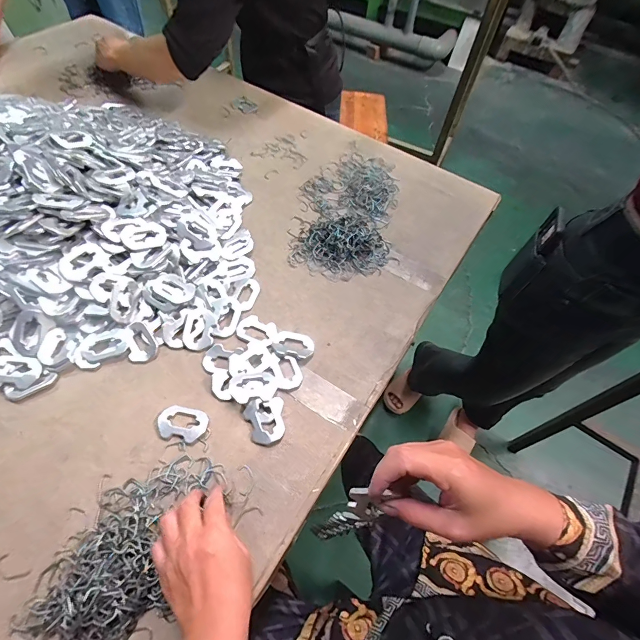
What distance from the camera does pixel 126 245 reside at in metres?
0.544

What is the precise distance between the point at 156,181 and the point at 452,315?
4.371ft

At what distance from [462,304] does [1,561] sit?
1.669 meters

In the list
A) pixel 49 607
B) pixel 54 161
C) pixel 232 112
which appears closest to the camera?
pixel 49 607

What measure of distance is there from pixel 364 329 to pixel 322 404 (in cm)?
13.5

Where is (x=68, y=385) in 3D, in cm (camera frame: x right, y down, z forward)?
(-32.4, 8.5, 48.5)

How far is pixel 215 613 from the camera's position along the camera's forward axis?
1.023 ft

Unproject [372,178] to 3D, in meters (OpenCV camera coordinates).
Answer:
(0.106, -0.284, 0.756)

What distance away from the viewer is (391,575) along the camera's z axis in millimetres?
511

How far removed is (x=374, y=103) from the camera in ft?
3.964

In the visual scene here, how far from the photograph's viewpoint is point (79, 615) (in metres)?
0.346

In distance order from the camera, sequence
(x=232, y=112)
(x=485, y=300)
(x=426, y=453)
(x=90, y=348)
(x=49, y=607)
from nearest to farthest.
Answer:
(x=426, y=453), (x=49, y=607), (x=90, y=348), (x=232, y=112), (x=485, y=300)

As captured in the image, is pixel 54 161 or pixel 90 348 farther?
pixel 54 161

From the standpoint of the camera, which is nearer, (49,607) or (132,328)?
(49,607)

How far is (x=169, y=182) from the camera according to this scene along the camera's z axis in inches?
24.84

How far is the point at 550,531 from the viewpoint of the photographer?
0.291 metres

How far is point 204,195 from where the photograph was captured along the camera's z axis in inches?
25.31

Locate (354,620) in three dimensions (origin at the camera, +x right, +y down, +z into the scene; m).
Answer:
(0.041, 0.353, 0.441)

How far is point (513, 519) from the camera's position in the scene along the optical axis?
285 mm

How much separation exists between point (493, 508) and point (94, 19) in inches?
55.80

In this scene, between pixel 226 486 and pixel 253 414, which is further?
pixel 253 414

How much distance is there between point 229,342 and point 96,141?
0.438 metres

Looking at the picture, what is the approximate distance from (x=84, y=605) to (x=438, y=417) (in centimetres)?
117.8
